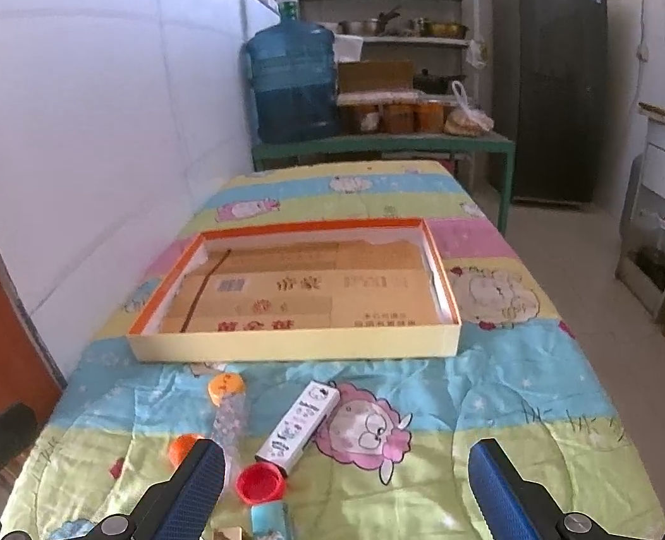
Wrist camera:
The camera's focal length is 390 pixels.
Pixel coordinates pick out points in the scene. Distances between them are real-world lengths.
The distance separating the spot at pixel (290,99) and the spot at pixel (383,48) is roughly 129.9 centimetres.
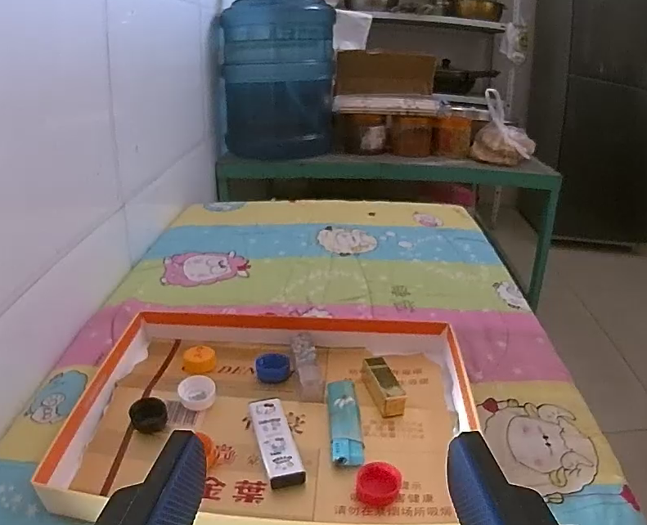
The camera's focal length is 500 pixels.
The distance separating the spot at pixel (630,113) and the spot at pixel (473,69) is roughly 75.8 centimetres.
